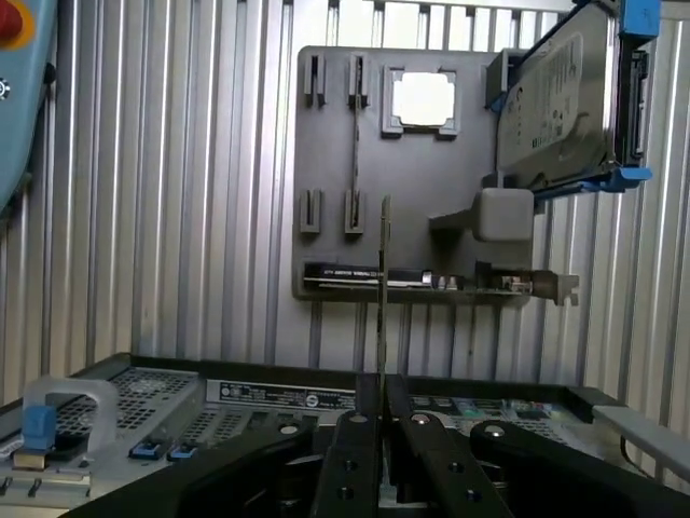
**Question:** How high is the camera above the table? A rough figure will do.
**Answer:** 37 cm

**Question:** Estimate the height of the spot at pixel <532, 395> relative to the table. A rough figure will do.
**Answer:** 2 cm

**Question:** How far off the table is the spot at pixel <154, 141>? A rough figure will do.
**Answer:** 0 cm

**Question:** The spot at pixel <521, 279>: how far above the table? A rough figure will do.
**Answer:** 8 cm

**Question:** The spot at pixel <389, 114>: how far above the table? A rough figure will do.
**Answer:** 2 cm

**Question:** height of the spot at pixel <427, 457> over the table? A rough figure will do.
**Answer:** 28 cm

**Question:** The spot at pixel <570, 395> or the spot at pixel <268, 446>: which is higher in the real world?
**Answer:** the spot at pixel <268, 446>

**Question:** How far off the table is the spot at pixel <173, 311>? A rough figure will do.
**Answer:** 0 cm

